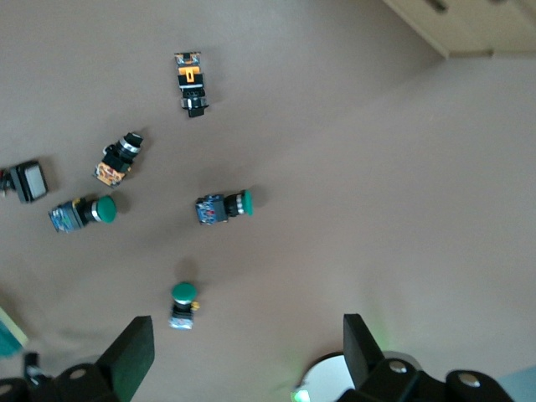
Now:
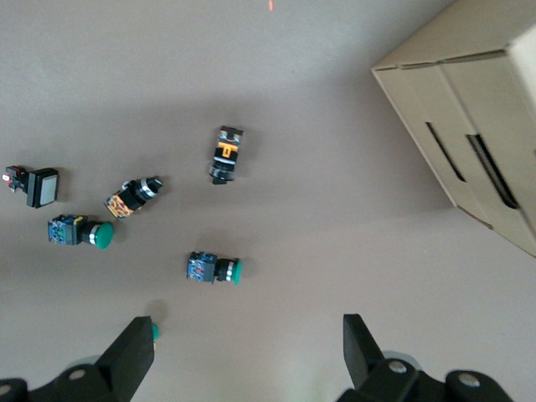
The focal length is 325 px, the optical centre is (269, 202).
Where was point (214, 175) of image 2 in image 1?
[188, 106]
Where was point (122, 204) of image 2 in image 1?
[110, 170]
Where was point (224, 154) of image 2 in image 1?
[189, 79]
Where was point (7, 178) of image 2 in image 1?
out of view
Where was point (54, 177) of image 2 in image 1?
[36, 167]
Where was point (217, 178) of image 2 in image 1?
[192, 109]
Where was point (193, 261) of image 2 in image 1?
[200, 205]
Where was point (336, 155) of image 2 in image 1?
[304, 44]
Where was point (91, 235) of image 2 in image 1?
[94, 213]
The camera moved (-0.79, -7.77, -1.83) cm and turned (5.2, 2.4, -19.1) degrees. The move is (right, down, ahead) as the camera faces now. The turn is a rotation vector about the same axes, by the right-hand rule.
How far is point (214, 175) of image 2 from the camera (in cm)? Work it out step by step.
In image 1: (188, 106)
Lens distortion: small
With the camera's turn undone = (188, 106) rotated by (-5.2, -2.4, 19.1) degrees = (207, 113)
Disparity in y = 113 − 175 = -62 px
Pixels from centre = 113 − 202 = -89 px
Depth = (focal length × move down − pixels from centre × move ahead) / disparity = (325 × (-7.77) − (-89) × (-1.83)) / (-62) = (-2525.25 − 162.87) / (-62) = -2688.12 / (-62) = 43.4 cm
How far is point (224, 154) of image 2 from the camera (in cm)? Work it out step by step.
In image 1: (189, 79)
Lens distortion: small
With the camera's turn undone = (189, 79) rotated by (-5.2, -2.4, 19.1) degrees = (217, 89)
Disparity in y = 89 − 154 = -65 px
Pixels from centre = 89 − 202 = -113 px
Depth = (focal length × move down − pixels from centre × move ahead) / disparity = (325 × (-7.77) − (-113) × (-1.83)) / (-65) = (-2525.25 − 206.79) / (-65) = -2732.04 / (-65) = 42.0 cm
